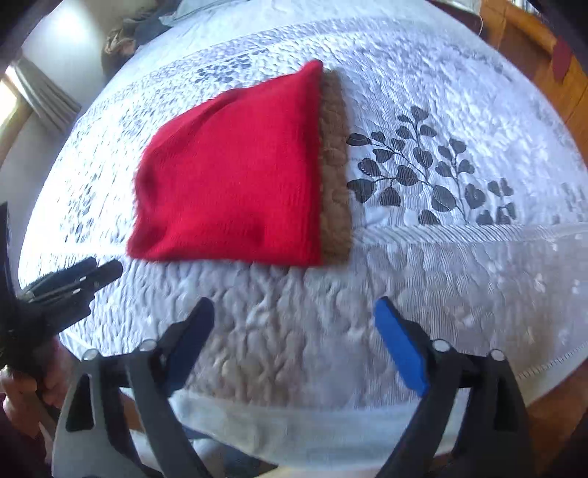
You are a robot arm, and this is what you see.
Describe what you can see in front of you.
A bed is covered with a pale quilted spread that has a dark leafy branch design on it. A piece of bright red fabric with a brown edge lies on top, and the two dark jaws of my gripper are at the bottom. At the left, a hand is near another dark gripper-like device.

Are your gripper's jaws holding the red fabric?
No, they're empty.

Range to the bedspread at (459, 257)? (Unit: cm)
16.7

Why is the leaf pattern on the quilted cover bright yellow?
The leaf pattern isn't yellow; it's dark grey.

